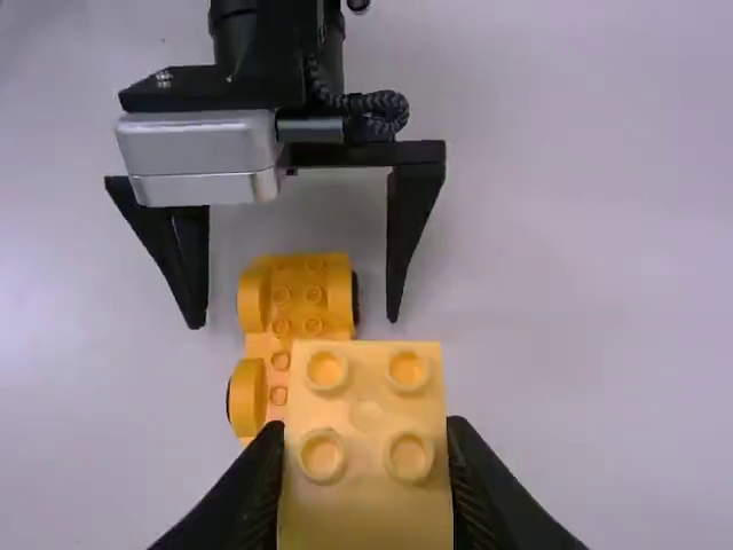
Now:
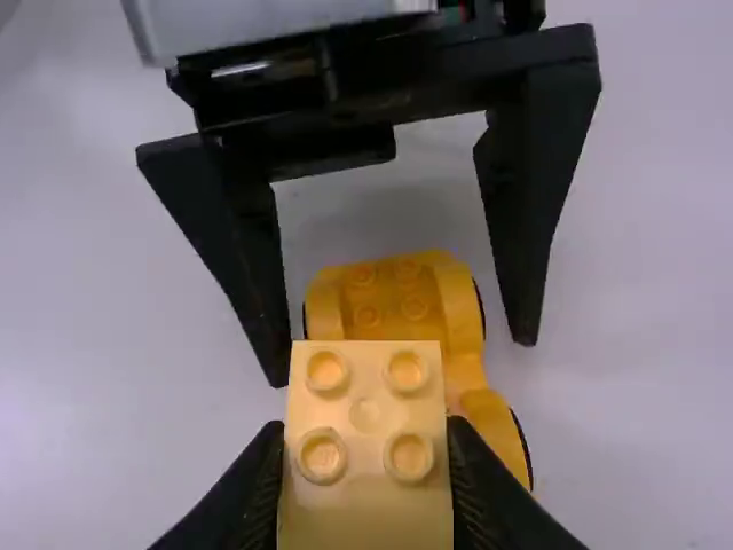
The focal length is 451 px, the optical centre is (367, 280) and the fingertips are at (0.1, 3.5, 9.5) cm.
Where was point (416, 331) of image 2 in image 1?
[313, 310]
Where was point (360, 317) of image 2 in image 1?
[275, 298]
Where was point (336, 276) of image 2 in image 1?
[262, 266]
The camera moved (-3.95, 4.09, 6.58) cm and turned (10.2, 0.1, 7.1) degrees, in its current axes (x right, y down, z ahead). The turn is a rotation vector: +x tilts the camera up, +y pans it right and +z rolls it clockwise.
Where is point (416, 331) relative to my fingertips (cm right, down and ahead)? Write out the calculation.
Match in image 1: (313, 310)
Lens distortion: small
Corrected for the turn = (313, 310) rotated by (-10.2, -0.1, -7.1) degrees = (320, 399)
Disparity in x = 320 − 416 = -96 px
Pixels from centre = 320 − 367 = -47 px
Depth = (focal length × move right − pixels from centre × move ahead) ÷ disparity = (451 × (-3.95) − (-47) × 6.58) ÷ (-96) = (-1781.45 − (-309.26)) ÷ (-96) = -1472.19 ÷ (-96) = 15.3 cm
Right of the camera = (x − centre x) × depth ÷ focal length = (416 − 367) × 15.3 ÷ 451 = 1.7 cm
Down from the camera = (y − centre y) × depth ÷ focal length = (331 − 280) × 15.3 ÷ 451 = 1.7 cm
Offset = (right, down, depth) − fingertips = (1.7, 1.7, 15.3) − (0.1, 3.5, 9.5) = (1.6, -1.8, 5.8) cm
Between the fingers? no
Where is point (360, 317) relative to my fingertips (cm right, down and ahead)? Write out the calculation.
Match in image 1: (275, 298)
Lens distortion: small
Corrected for the turn = (275, 298) rotated by (-10.2, -0.1, -7.1) degrees = (280, 391)
Disparity in x = 280 − 360 = -80 px
Pixels from centre = 280 − 367 = -87 px
Depth = (focal length × move right − pixels from centre × move ahead) ÷ disparity = (451 × (-3.95) − (-87) × 6.58) ÷ (-80) = (-1781.45 − (-572.46)) ÷ (-80) = -1208.99 ÷ (-80) = 15.1 cm
Right of the camera = (x − centre x) × depth ÷ focal length = (360 − 367) × 15.1 ÷ 451 = -0.2 cm
Down from the camera = (y − centre y) × depth ÷ focal length = (317 − 280) × 15.1 ÷ 451 = 1.2 cm
Offset = (right, down, depth) − fingertips = (-0.2, 1.2, 15.1) − (0.1, 3.5, 9.5) = (-0.3, -2.3, 5.6) cm
Between the fingers? no
